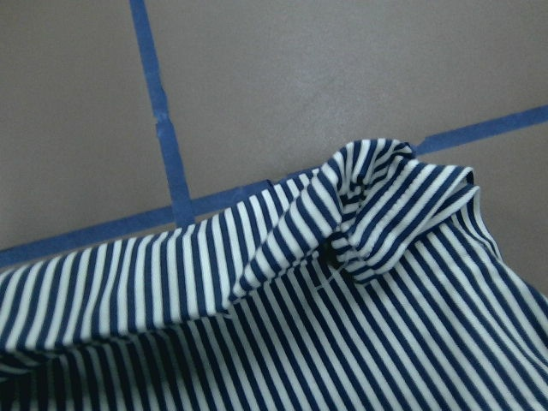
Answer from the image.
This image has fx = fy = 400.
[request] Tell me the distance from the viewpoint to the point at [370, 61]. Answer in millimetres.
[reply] around 241 mm
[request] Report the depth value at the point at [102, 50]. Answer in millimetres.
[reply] around 252 mm
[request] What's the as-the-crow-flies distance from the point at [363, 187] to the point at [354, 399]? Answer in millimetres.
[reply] around 95 mm
